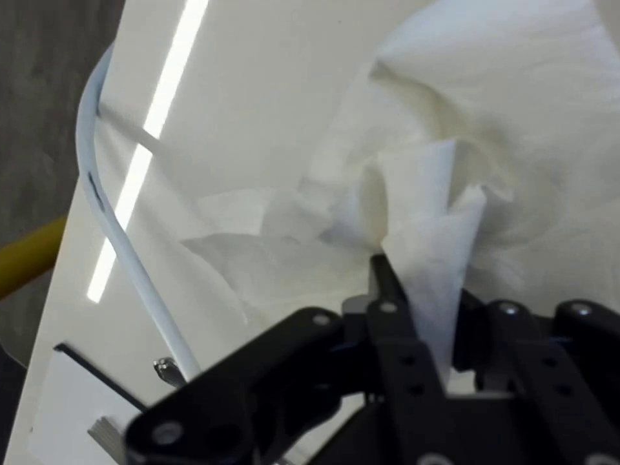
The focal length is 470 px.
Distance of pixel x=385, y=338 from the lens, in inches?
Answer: Approximately 4.3 in.
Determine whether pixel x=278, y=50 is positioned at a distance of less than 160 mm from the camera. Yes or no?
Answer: No.
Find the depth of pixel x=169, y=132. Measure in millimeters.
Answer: Approximately 273 mm.
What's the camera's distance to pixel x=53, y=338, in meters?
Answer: Approximately 0.422 m.
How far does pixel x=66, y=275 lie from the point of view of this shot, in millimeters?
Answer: Approximately 376 mm.
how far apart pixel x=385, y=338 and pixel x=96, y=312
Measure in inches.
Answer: Approximately 13.1 in.
